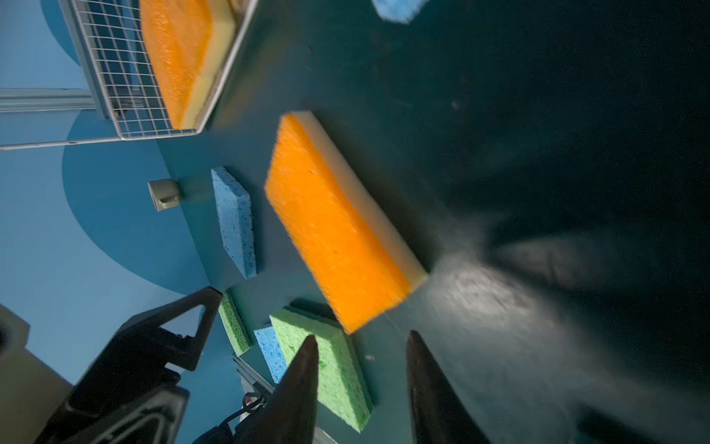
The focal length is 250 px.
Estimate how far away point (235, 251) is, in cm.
32.8
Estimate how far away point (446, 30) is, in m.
0.091
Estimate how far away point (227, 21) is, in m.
0.170
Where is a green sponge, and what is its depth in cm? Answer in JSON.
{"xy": [344, 395], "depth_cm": 19.1}
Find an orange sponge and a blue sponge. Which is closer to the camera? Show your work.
Orange sponge: at (363, 264), depth ~ 12.6 cm
Blue sponge: at (233, 199), depth ~ 27.8 cm
Comparison: 12.6 < 27.8
Answer: orange sponge
